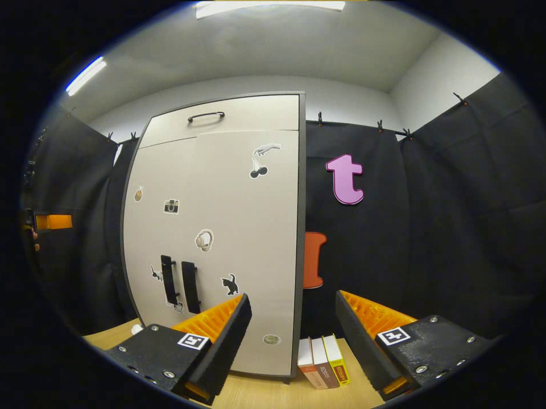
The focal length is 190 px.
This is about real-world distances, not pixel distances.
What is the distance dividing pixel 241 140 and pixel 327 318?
92.3 centimetres

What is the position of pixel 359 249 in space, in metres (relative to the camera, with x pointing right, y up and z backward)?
(0.403, -0.241, -0.758)

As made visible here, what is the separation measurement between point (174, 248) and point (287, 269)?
300mm

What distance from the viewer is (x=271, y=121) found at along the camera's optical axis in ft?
1.503

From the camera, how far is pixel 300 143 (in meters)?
0.430

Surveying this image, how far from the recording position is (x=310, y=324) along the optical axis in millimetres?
696

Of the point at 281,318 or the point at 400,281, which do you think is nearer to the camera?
the point at 281,318

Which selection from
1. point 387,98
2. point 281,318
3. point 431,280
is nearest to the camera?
point 281,318

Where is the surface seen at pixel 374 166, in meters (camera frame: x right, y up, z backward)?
(0.548, 0.240, -0.862)

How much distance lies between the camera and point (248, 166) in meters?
0.415

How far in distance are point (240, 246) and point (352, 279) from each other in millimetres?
636

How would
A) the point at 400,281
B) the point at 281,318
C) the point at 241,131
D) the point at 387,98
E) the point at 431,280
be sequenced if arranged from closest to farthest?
the point at 281,318 < the point at 241,131 < the point at 431,280 < the point at 400,281 < the point at 387,98

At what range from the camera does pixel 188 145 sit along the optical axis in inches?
18.78

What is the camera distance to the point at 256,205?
396mm

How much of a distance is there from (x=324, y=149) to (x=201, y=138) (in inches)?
26.25

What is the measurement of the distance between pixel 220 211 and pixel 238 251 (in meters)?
0.107

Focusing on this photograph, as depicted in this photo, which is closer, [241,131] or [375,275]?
[241,131]

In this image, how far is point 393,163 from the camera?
2.759 feet

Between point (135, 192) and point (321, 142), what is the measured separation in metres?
0.915

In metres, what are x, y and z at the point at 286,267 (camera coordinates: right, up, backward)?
(0.027, -0.155, -0.374)

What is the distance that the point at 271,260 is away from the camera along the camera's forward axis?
0.374 m

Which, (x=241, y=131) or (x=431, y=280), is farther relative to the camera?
(x=431, y=280)

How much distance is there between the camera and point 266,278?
1.203ft
